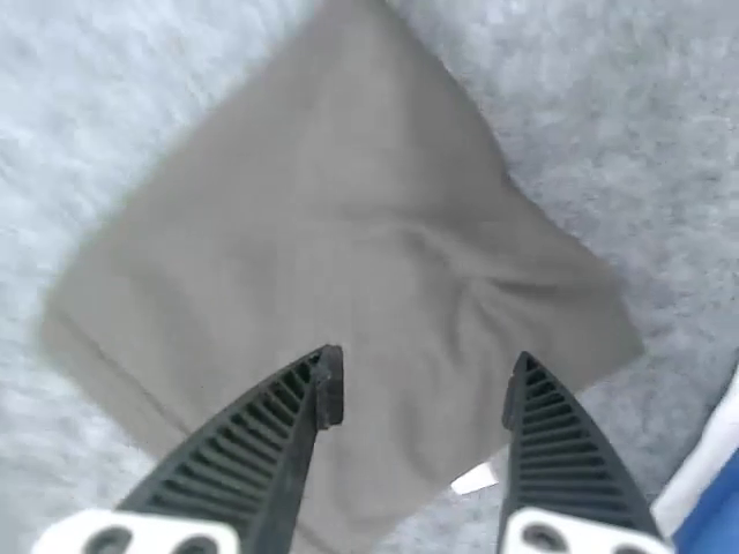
What distance is the folded olive-brown shirt near column 336, row 231 from the camera at?
Options: 10.0 centimeters | 20.8 centimeters
Answer: 20.8 centimeters
Find the real distance, not the image one, between the spot at pixel column 174, row 307 and the folded olive-brown shirt near column 336, row 231.
Options: 3.0 centimeters | 4.8 centimeters | 7.5 centimeters
Answer: 7.5 centimeters
Estimate the camera's range to the spot at pixel column 424, row 278.
Options: 21.1 centimeters | 37.3 centimeters
Answer: 21.1 centimeters
distance camera the spot at pixel column 551, row 486
Options: 8.4 centimeters | 5.9 centimeters | 12.0 centimeters
Answer: 8.4 centimeters
